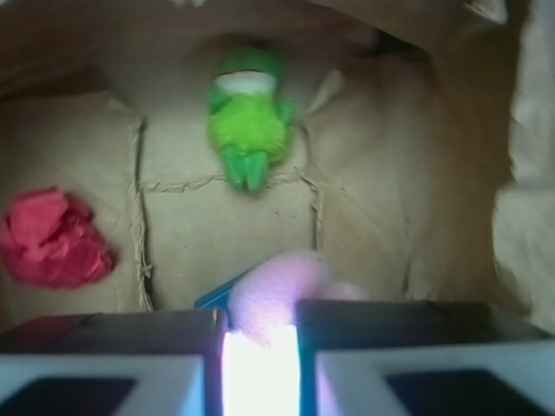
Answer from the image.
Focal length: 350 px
Is the spot at pixel [213, 154] further away from the camera than the spot at pixel [263, 59]? Yes
Please determine how far apart the spot at pixel [263, 59] and the spot at pixel [419, 159] are. Round it. Tell me briefly. The distance is about 4 inches.
What is the distance between the camera and the spot at pixel [43, 51]? Round it. Tell me briefly. Depth: 7 inches.
